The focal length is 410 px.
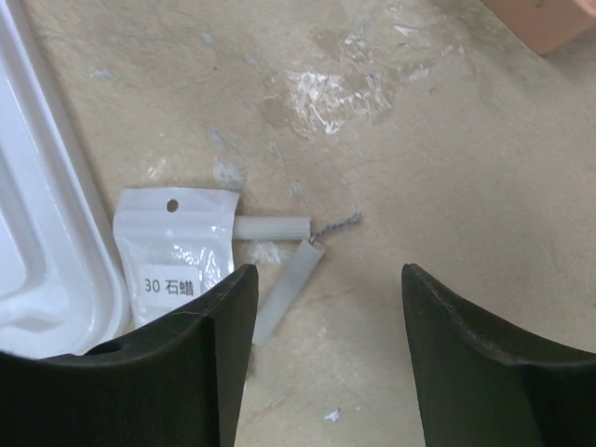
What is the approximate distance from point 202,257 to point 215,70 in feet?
0.27

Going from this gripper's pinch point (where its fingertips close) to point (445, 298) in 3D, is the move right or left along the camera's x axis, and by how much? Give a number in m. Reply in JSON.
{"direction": "right", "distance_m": 0.027}

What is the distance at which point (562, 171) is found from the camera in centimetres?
16.0

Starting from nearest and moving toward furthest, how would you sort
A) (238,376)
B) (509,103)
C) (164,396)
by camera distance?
(164,396) < (238,376) < (509,103)

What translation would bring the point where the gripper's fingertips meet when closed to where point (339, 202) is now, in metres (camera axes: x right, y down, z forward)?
(0.007, -0.027, 0.030)

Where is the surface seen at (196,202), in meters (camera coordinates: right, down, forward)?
(-0.044, -0.009, 0.181)

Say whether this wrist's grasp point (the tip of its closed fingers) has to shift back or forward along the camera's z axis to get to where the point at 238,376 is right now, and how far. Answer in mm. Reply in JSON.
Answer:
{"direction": "back", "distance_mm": 30}

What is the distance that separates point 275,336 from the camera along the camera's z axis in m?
0.19

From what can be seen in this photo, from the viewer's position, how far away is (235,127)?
0.601 feet

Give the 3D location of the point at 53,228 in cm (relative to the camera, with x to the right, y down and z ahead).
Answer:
(-11.0, 0.2, 19.1)

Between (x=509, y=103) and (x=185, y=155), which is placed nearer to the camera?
(x=509, y=103)

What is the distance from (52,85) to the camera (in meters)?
0.20

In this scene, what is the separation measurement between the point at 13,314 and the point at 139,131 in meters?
0.11

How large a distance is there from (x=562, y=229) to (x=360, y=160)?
0.09 m

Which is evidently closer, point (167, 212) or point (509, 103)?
point (509, 103)

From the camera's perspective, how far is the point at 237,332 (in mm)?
117

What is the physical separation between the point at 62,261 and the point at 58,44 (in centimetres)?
9.9

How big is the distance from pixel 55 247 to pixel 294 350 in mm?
119

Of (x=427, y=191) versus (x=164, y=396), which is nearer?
(x=164, y=396)

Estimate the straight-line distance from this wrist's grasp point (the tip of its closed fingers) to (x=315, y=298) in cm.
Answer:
4.1

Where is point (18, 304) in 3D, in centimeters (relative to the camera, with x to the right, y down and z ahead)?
(-13.2, 3.8, 20.1)

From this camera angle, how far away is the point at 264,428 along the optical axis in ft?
0.66

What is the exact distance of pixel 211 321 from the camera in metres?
0.09

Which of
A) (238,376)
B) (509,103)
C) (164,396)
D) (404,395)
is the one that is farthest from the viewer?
(404,395)

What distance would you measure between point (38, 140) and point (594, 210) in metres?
0.24

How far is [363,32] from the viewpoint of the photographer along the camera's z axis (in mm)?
168

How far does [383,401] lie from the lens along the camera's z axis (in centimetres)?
18.7
